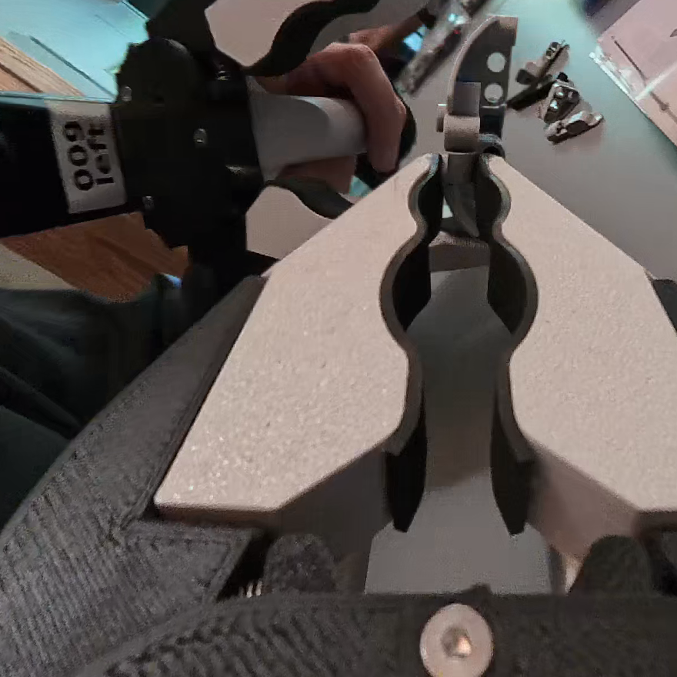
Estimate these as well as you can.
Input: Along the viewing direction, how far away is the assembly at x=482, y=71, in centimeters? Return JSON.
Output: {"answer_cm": 13.2}
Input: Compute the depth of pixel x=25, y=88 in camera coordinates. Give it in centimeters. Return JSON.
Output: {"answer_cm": 88.3}
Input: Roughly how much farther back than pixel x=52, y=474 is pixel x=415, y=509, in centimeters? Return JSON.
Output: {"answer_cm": 16.2}
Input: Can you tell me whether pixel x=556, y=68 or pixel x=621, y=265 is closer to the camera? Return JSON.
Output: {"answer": "pixel x=621, y=265"}
